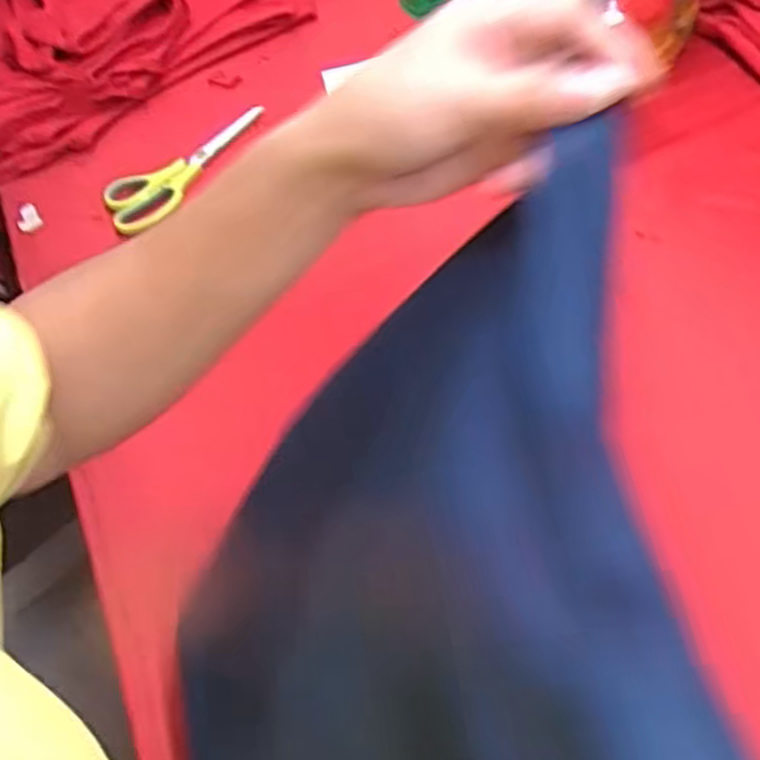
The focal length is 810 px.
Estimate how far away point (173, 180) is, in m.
0.733
